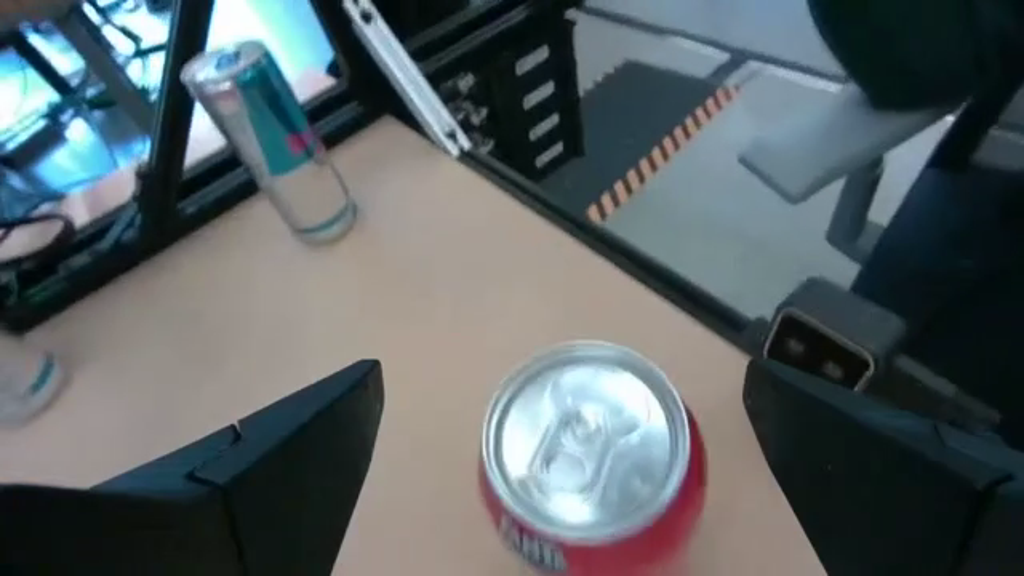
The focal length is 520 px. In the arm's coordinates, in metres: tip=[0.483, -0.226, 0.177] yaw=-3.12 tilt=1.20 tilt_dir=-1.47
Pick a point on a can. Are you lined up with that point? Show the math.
Can: pixel (592, 453)
Going straight down, the gripper lands at: (583, 458)
Gap right in the image ≈ 0.002 m
Gap up in the image ≈ 0.001 m
Image right, in the arm's axes = (cos(yaw), sin(yaw)) = (cos(-3.12), sin(-3.12)) = (-1.000, -0.022)
Image up, in the arm's axes = (-sin(yaw), cos(yaw)) = (0.022, -1.000)
Move = gap right * image right + gap up * image up = 0.002 * (-1.000, -0.022) + 0.001 * (0.022, -1.000) = (-0.002, -0.001) m
Target = tip + move = (0.483, -0.226) + (-0.002, -0.001) = (0.481, -0.227) m
Length of the move = sqrt((-0.002)^2 + (-0.001)^2) = 0.002 m
Lined up (within 0.02 m)? 0.002 < 0.02, so yes
